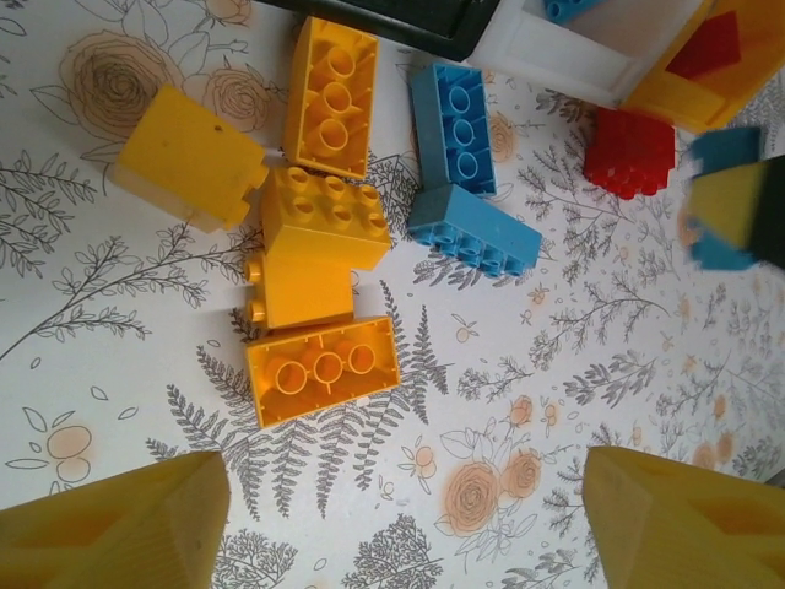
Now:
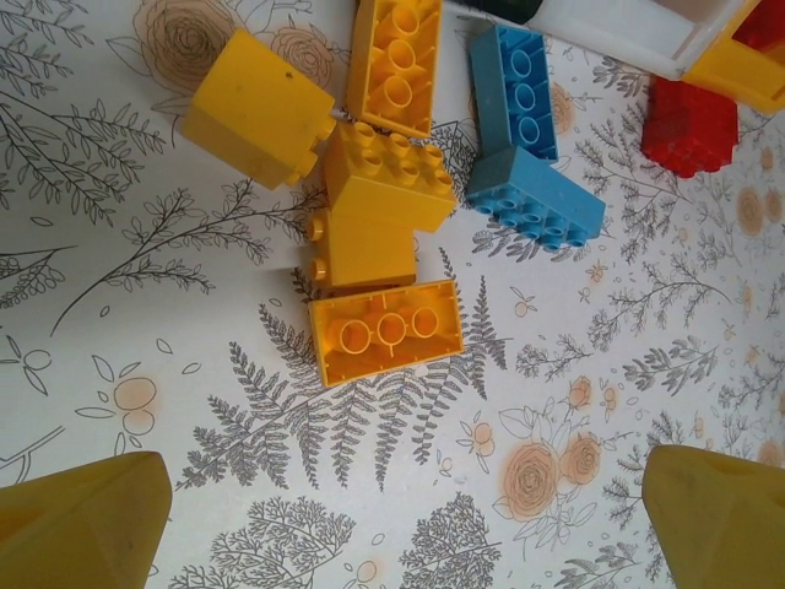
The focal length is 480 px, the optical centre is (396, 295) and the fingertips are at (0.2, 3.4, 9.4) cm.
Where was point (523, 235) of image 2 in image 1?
[465, 264]
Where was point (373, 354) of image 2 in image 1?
[311, 390]
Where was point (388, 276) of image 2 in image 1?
[325, 315]
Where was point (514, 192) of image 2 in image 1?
[451, 228]
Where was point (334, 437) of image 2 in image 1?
[275, 470]
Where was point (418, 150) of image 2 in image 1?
[355, 191]
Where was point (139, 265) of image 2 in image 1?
[71, 315]
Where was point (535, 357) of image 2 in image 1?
[476, 380]
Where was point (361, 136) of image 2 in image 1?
[294, 182]
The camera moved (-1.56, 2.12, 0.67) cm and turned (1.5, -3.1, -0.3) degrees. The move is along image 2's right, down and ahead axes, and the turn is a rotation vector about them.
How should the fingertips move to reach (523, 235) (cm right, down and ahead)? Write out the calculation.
Match in image 1: (465, 264)
Lens distortion: small
Without the rotation = (465, 264) rotated by (-1.5, 3.1, 0.3) degrees = (492, 277)
Parallax in y = 277 - 235 = 42 px
Pixels from centre = 277 - 295 = -18 px
Depth = (focal length × move down - pixels from centre × move ahead) / parallax = (480 × 2.12 - (-18) × 0.67) / 42 = (1017.6 - (-12.06)) / 42 = 1029.66 / 42 = 24.5 cm
Right of the camera = (x - centre x) × depth / focal length = (523 - 396) × 24.5 / 480 = 6.5 cm
Down from the camera = (y - centre y) × depth / focal length = (235 - 295) × 24.5 / 480 = -3.1 cm
From the fingertips = (right, down, depth) - fingertips = (6.5, -3.1, 24.5) - (0.2, 3.4, 9.4) = (6.3, -6.5, 15.1) cm
Between the fingers? no
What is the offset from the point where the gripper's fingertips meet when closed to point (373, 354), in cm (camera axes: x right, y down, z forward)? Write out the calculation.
Match in image 1: (311, 390)
Lens distortion: small
Without the rotation = (311, 390) rotated by (-1.5, 3.1, 0.3) degrees = (337, 402)
Parallax in y = 402 - 354 = 48 px
Pixels from centre = 402 - 295 = 107 px
Depth = (focal length × move down - pixels from centre × move ahead) / parallax = (480 × 2.12 - 107 × 0.67) / 48 = (1017.6 - 71.69) / 48 = 945.91 / 48 = 19.7 cm
Right of the camera = (x - centre x) × depth / focal length = (373 - 396) × 19.7 / 480 = -0.9 cm
Down from the camera = (y - centre y) × depth / focal length = (354 - 295) × 19.7 / 480 = 2.4 cm
From the fingertips = (right, down, depth) - fingertips = (-0.9, 2.4, 19.7) - (0.2, 3.4, 9.4) = (-1.1, -1.0, 10.3) cm
Between the fingers? no
